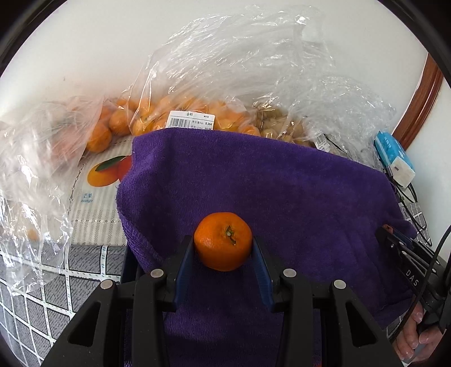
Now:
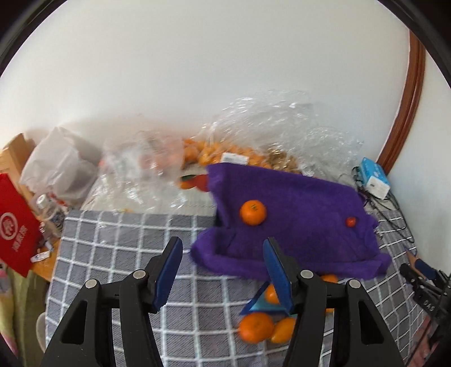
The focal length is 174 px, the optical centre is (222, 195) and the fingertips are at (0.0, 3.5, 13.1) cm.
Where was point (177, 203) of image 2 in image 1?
[83, 218]
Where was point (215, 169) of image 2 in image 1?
[148, 143]
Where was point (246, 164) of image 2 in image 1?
[212, 129]
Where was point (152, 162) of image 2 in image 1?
[48, 147]
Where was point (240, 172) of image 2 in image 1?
[197, 146]
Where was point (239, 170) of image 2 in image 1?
[194, 140]
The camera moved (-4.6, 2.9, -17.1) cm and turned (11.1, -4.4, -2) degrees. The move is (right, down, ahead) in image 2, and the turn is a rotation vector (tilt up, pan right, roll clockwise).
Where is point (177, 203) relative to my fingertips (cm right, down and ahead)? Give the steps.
Match in image 1: (83, 218)
Lens distortion: too large to triangulate
Depth ≈ 28.4 cm
Right of the camera ≈ -7.7 cm
Down from the camera ≈ 1.3 cm
From the fingertips = (right, down, depth) − fingertips = (-7.7, 1.3, 28.4) − (0.0, 3.5, 13.1) = (-7.7, -2.2, 15.3) cm
Would the fingertips close on that exact spot? no
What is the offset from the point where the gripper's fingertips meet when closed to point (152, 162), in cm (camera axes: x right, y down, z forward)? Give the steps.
Match in image 1: (48, 147)
Lens distortion: too large to triangulate
Depth ≈ 29.8 cm
Right of the camera ≈ -13.0 cm
Down from the camera ≈ -6.1 cm
From the fingertips = (right, down, depth) − fingertips = (-13.0, -6.1, 29.8) − (0.0, 3.5, 13.1) = (-13.0, -9.6, 16.7) cm
Would the fingertips close on that exact spot? no
